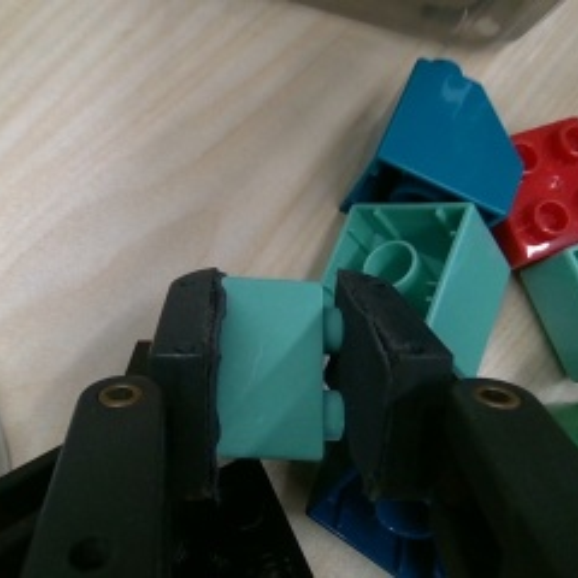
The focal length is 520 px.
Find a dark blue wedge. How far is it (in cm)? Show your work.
Location: (446, 138)
Endpoints: (386, 130), (514, 196)
Size in the image = sqrt((514 - 386)**2 + (196 - 130)**2) = 144 px
Physical size ~ 3.2 cm
Distance from the camera = focal length * physical size / size in the image = 520 * 3.2 / 144 = 11.6 cm
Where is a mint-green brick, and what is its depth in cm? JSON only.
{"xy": [270, 367], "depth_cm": 8.7}
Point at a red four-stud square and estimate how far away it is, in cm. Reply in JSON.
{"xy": [564, 186], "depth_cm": 12.9}
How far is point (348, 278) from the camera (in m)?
0.098
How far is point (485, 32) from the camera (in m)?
0.149
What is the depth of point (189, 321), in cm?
8.4
